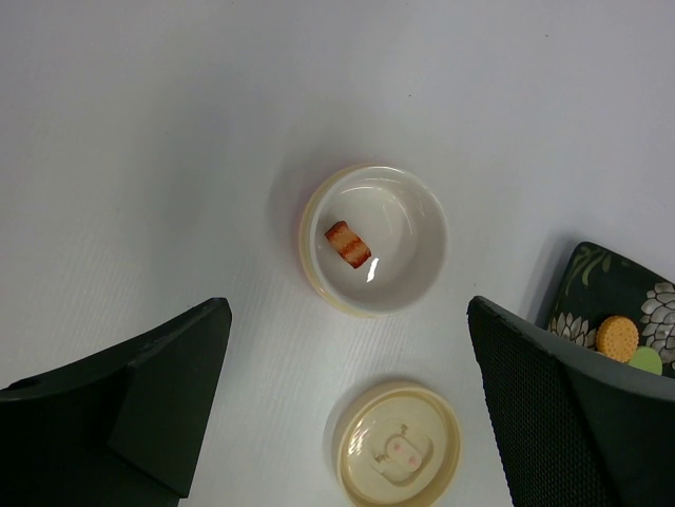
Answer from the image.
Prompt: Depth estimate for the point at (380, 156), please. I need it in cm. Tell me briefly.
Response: The camera depth at the point at (380, 156) is 35 cm.

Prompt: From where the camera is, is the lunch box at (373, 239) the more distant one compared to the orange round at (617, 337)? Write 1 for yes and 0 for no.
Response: 0

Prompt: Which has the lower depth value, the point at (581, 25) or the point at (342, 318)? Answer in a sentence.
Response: Comparing the point at (581, 25) with the point at (342, 318), the nearer to the camera is the point at (342, 318).

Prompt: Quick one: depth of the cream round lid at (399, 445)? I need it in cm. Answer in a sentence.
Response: Looking through the camera, the cream round lid at (399, 445) is about 36 cm away.

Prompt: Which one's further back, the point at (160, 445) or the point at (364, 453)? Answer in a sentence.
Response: Between the point at (160, 445) and the point at (364, 453), the greater distance from the camera belongs to the point at (364, 453).

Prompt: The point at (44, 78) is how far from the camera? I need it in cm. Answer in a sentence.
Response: The range from the camera to the point at (44, 78) is 28 cm.

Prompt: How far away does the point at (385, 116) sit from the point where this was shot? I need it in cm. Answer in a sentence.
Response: The point at (385, 116) has a depth from the camera of 35 cm.

